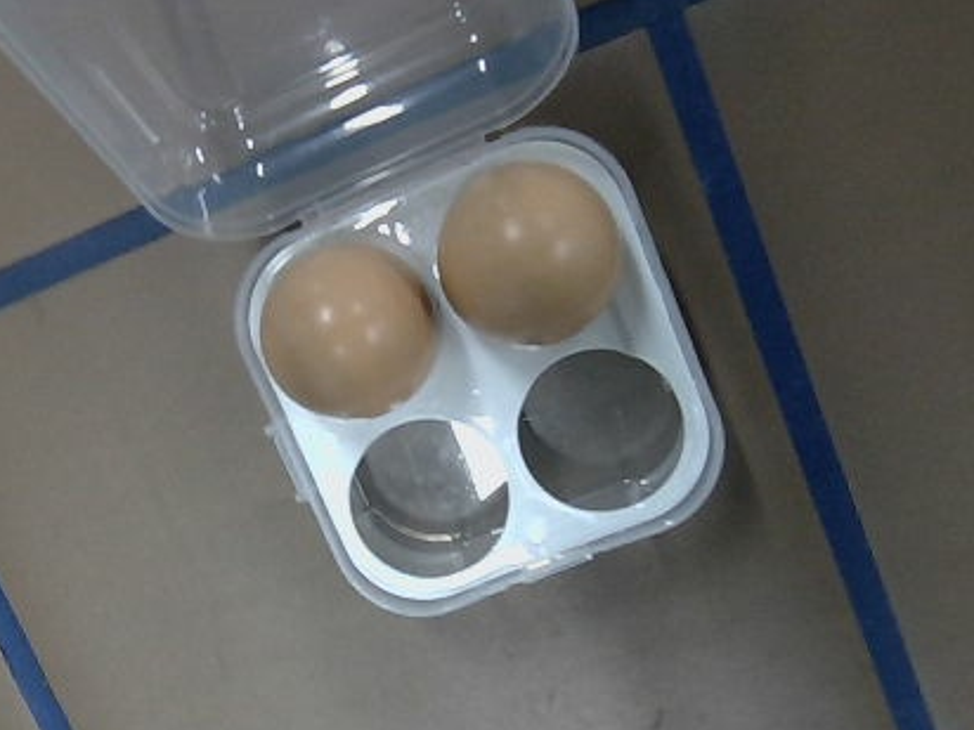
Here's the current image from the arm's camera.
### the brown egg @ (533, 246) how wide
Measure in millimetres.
around 39 millimetres

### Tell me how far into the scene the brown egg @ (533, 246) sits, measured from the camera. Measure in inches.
around 9.2 inches

